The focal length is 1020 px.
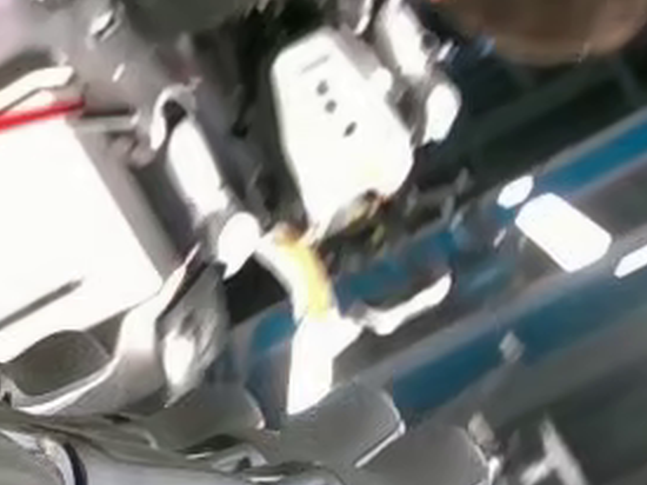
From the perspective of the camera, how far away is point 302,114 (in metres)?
1.950

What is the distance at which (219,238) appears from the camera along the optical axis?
1.958 meters

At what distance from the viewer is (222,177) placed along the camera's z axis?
195.9cm

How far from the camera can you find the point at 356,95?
6.564 ft

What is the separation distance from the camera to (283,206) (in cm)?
202.4

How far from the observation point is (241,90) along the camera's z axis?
2.026 m

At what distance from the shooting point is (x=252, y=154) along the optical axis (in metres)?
2.031
